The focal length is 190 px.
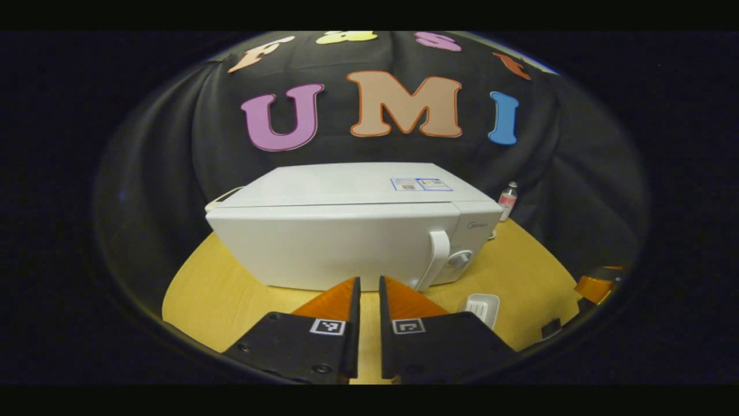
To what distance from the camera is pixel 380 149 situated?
525mm

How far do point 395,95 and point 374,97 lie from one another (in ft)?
0.209

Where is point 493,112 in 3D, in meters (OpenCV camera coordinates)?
(0.434, -0.392, 0.444)

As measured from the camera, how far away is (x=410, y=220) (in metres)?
0.203

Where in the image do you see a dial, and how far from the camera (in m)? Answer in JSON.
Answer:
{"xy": [460, 259], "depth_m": 0.252}

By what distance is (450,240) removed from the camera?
0.755 ft

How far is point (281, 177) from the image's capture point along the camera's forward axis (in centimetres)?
33.0

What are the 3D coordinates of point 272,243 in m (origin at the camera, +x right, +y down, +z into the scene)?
(-0.130, 0.050, 0.223)

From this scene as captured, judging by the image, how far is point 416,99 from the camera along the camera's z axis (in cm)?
44.1

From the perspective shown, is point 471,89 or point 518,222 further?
point 518,222

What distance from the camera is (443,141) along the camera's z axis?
1.700ft

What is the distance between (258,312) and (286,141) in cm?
54.8

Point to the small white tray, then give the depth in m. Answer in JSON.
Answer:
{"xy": [482, 306], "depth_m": 0.270}

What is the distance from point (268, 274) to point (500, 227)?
0.695m

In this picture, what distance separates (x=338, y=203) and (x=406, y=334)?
0.181 meters

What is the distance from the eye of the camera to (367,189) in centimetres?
25.9

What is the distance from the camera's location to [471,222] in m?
0.210

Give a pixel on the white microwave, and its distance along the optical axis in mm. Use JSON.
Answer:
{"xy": [346, 231], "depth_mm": 211}

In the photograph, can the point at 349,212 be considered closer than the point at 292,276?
Yes

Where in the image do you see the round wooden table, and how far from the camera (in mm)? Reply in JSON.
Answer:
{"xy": [231, 283], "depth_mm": 334}

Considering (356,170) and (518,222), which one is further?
(518,222)
